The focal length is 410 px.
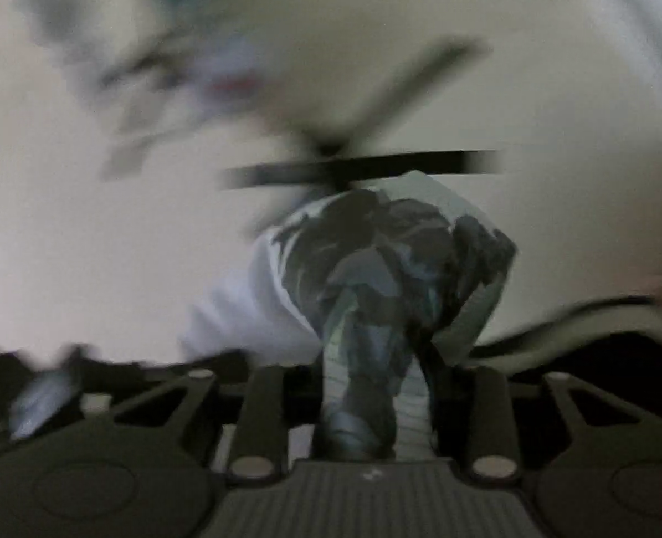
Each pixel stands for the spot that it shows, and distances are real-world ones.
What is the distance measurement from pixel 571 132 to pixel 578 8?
0.097 meters

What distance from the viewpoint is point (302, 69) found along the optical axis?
0.299 metres

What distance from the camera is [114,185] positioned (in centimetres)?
39.1

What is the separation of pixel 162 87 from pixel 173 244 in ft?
0.502

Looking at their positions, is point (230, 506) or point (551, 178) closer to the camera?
point (230, 506)

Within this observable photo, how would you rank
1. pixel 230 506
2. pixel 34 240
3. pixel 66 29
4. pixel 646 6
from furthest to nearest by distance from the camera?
pixel 34 240
pixel 66 29
pixel 646 6
pixel 230 506

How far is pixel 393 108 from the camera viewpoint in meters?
0.290

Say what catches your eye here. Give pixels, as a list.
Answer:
- small garment (390, 255)

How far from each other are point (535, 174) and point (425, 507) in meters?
0.284

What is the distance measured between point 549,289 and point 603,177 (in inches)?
3.92

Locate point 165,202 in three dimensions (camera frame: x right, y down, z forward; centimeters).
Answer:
(-16.3, -6.3, 37.8)

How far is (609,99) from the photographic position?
23.6 cm

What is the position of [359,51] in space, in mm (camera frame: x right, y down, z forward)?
(19, -164, 282)

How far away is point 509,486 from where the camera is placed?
52 millimetres

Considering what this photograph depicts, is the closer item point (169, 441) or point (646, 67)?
point (169, 441)

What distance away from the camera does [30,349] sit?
56.7 cm

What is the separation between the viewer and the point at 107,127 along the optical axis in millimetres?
369

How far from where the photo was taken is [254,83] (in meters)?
0.296
